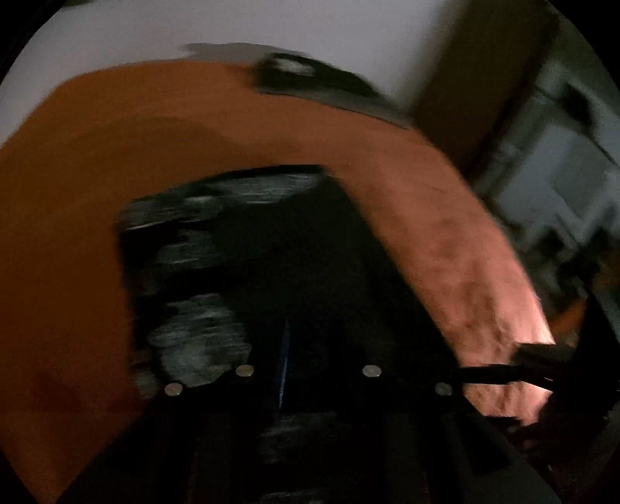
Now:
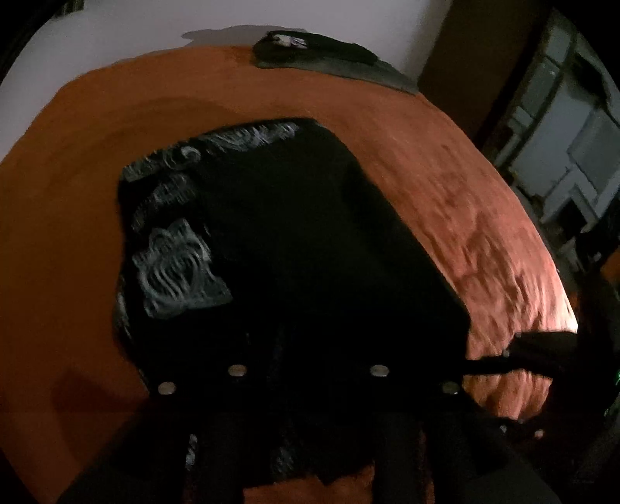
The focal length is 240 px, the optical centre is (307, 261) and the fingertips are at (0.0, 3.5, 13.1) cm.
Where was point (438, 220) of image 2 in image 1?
[434, 274]
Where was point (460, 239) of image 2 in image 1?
[454, 290]
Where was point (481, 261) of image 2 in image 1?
[472, 311]
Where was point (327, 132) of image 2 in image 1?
[336, 181]
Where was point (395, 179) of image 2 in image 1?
[394, 231]
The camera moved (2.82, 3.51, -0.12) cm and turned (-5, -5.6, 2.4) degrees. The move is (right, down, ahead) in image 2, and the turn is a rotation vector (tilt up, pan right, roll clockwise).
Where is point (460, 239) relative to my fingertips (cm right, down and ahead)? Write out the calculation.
Same point in image 1: (454, 290)
Lens distortion: large, but it has little effect on this depth
With the camera's turn undone = (454, 290) rotated by (5, 5.6, -2.4) degrees = (488, 263)
Disparity in x = 488 - 460 = 28 px
Pixels from centre = 488 - 307 = 181 px
Depth = (focal length × move right - pixels from centre × move ahead) / disparity = (240 × 2.82 - 181 × (-0.12)) / 28 = (676.8 - (-21.72)) / 28 = 698.52 / 28 = 24.9 cm
Right of the camera ≈ 18.6 cm
Down from the camera ≈ -2.8 cm
Offset = (right, down, depth) - fingertips = (18.6, -2.8, 24.9) - (0.0, 3.5, 13.1) = (18.6, -6.3, 11.8) cm
Between the fingers? no
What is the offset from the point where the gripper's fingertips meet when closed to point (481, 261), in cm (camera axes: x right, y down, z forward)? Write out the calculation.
Same point in image 1: (472, 311)
Lens distortion: too large to triangulate
Depth ≈ 24.7 cm
Right of the camera ≈ 22.2 cm
Down from the camera ≈ 0.0 cm
Offset = (right, down, depth) - fingertips = (22.2, 0.0, 24.7) - (0.0, 3.5, 13.1) = (22.2, -3.5, 11.6) cm
Between the fingers? no
